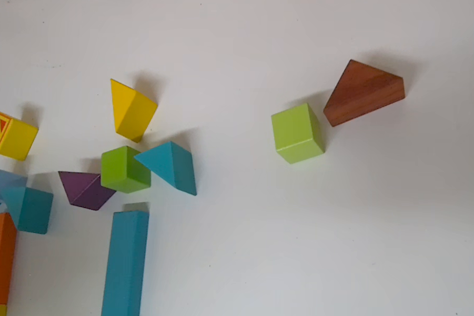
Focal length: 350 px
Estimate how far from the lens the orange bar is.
37.3 cm
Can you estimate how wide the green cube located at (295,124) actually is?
3.5 cm
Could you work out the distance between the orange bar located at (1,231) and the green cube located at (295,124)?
33.9 cm
